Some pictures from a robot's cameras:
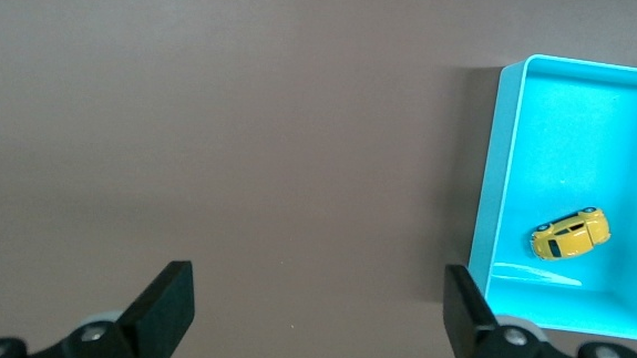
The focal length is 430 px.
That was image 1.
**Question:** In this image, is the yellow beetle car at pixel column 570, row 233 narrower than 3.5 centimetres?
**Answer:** No.

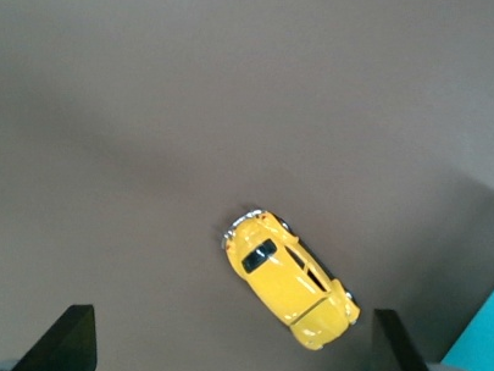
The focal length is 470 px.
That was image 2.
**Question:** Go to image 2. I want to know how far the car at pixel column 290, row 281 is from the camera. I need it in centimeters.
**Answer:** 30.8

